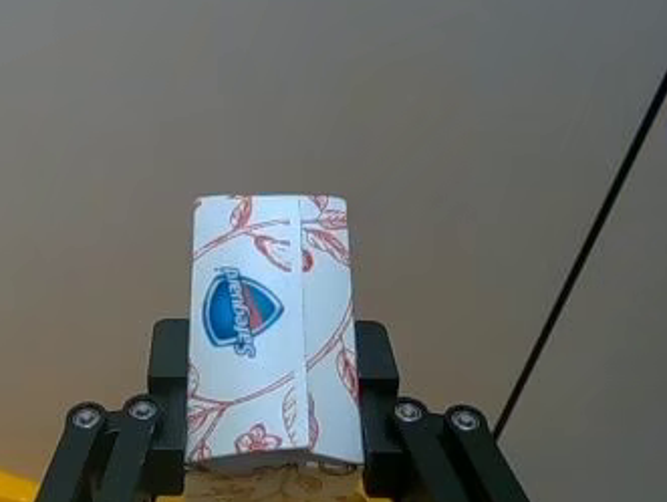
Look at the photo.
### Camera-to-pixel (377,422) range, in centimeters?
15.8 cm.

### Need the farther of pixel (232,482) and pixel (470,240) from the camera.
Pixel (470,240).

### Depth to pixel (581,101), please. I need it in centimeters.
31.7 cm.

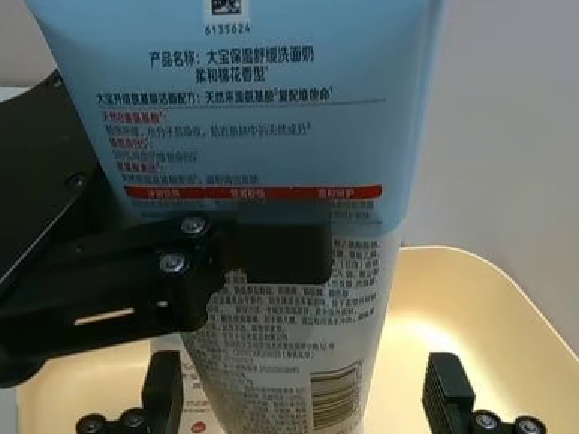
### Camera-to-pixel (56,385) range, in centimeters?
37.3 cm.

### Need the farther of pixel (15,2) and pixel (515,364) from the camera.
Pixel (15,2).

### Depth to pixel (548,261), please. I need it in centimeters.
42.6 cm.

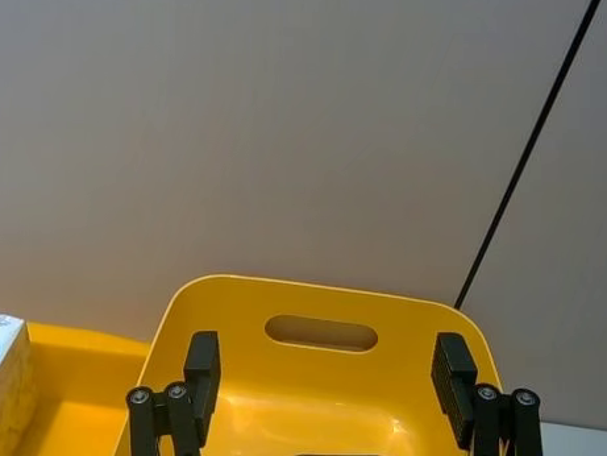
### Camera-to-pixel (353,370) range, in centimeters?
38.7 cm.

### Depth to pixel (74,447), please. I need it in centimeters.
35.1 cm.

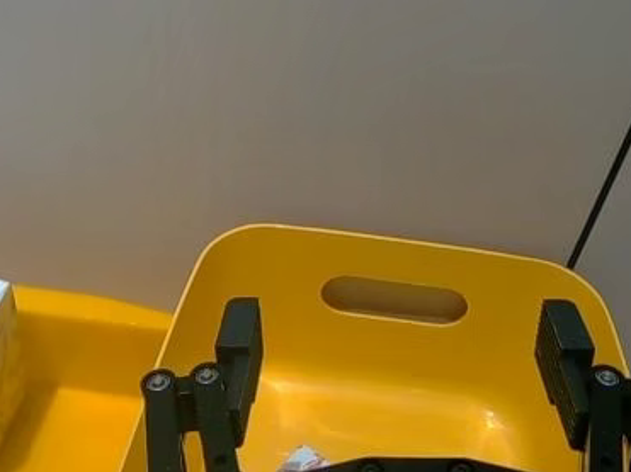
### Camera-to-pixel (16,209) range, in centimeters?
37.4 cm.

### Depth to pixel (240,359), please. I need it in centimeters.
15.7 cm.

